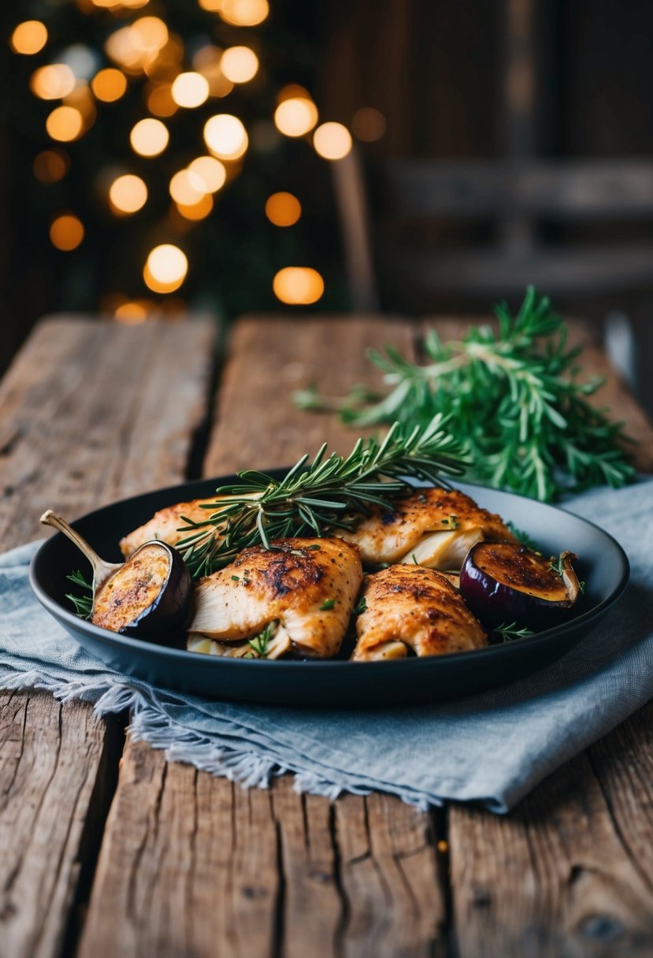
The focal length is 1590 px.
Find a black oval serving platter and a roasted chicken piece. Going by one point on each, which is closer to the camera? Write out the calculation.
Black oval serving platter: at (336, 675), depth ≈ 72.8 cm
Roasted chicken piece: at (427, 531), depth ≈ 84.7 cm
Compare the depths: 72.8 < 84.7
Closer to the camera: black oval serving platter
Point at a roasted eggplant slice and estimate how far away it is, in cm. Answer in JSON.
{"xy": [518, 585], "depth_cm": 78.5}
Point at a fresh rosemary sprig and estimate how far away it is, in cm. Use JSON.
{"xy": [505, 404], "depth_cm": 108.9}
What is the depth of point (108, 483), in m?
1.120
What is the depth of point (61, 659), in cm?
82.1
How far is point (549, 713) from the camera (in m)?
0.755
